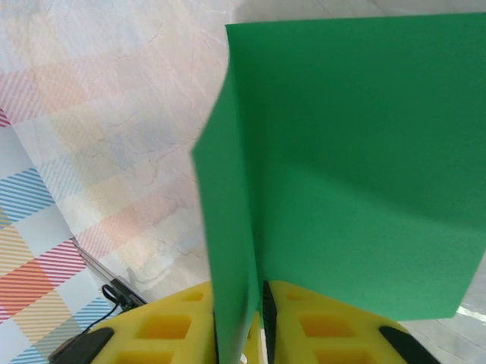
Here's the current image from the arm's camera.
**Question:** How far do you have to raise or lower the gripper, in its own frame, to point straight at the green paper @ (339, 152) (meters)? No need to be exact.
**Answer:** 0.04 up

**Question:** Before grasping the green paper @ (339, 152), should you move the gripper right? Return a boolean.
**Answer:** true

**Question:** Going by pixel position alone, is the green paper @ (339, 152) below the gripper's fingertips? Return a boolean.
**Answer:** false

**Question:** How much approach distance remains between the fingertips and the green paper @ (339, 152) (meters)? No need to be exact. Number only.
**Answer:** 0.03

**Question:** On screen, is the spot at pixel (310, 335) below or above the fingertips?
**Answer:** below

